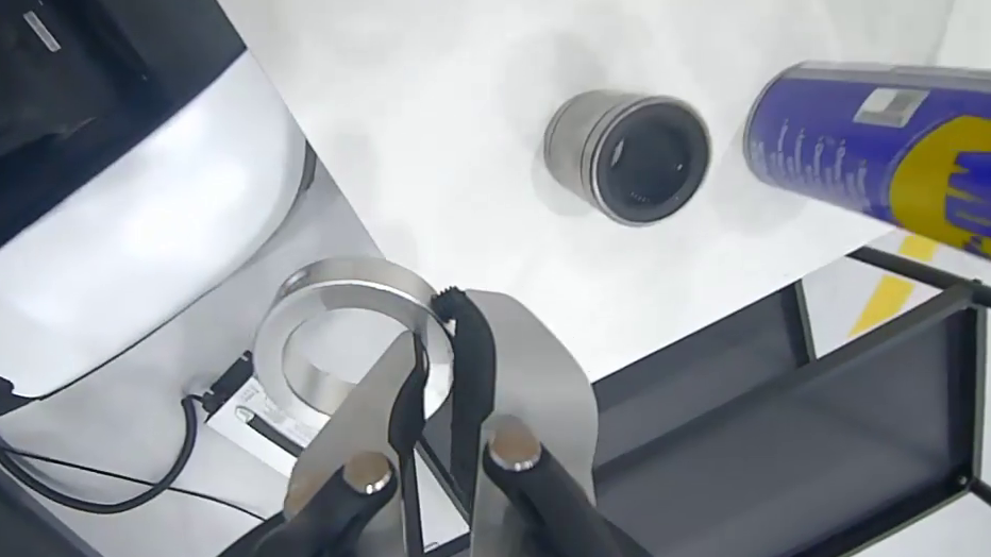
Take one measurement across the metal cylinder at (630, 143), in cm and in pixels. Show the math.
True size ≈ 4.8 cm
Endpoints: (591, 203), (662, 96)
Size in pixels = sqrt((662 - 591)^2 + (203 - 96)^2) = 128 px
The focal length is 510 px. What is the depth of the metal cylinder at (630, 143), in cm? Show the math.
Distance = focal length * true size / size in pixels = 510 * 4.8 / 128 = 19.1 cm
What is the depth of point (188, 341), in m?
0.91
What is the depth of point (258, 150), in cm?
50.7
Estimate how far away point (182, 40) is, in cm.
51.6
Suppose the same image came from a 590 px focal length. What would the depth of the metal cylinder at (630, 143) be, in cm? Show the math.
Distance = focal length * true size / size in pixels = 590 * 4.8 / 128 = 22.1 cm
